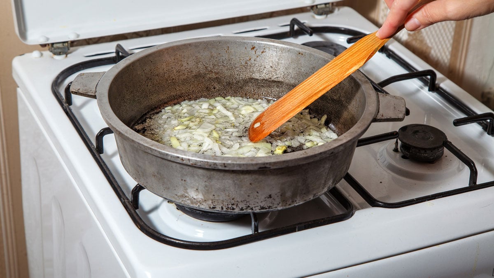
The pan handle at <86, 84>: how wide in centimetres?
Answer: 4
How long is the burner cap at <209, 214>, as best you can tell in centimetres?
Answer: 7
